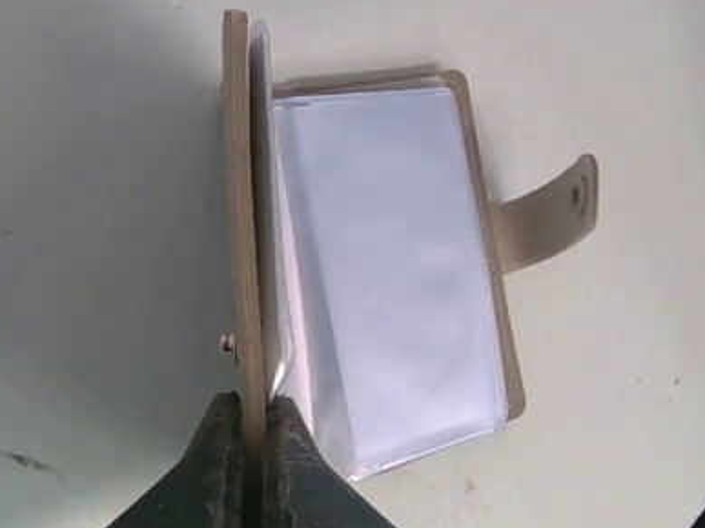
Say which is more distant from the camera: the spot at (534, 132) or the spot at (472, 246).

The spot at (534, 132)

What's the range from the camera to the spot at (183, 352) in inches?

About 7.0 in

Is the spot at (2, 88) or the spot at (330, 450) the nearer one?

The spot at (2, 88)

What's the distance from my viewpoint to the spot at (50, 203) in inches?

About 6.4 in

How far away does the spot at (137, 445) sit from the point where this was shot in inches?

About 6.7 in

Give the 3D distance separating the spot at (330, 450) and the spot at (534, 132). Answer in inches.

About 5.2 in

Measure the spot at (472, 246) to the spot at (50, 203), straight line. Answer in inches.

About 4.4 in

